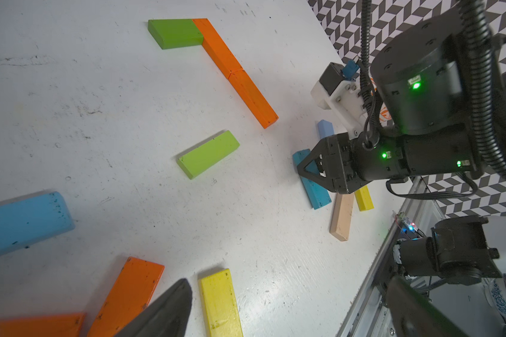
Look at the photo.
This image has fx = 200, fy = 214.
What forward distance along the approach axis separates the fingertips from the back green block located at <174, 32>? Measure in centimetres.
25.5 centimetres
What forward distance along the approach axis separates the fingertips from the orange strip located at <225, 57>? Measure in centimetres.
28.3 centimetres
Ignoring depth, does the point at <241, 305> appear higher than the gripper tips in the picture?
no
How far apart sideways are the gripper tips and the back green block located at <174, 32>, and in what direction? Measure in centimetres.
left by 14.3 centimetres
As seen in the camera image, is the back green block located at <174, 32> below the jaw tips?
no
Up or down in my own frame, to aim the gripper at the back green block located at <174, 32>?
up
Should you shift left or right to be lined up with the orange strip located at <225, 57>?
left
